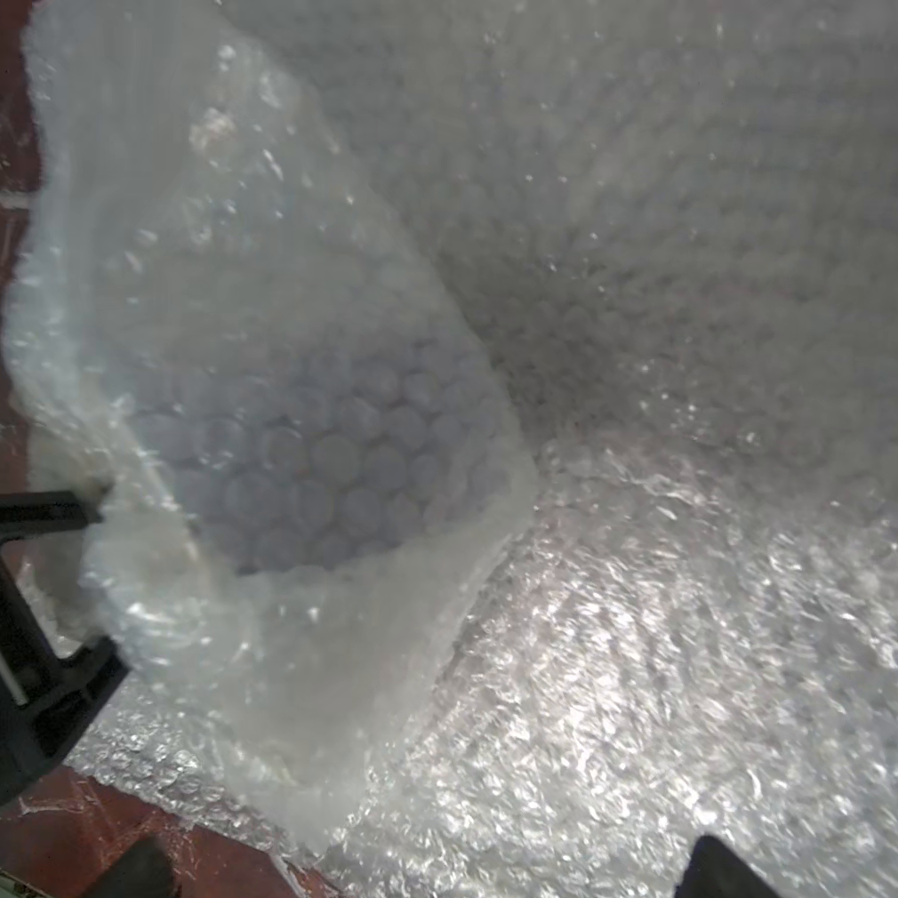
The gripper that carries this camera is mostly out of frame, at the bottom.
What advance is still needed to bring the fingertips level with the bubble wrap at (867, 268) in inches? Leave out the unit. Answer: 4.2
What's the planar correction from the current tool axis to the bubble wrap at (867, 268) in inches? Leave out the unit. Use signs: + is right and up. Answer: (4.6, 2.9)
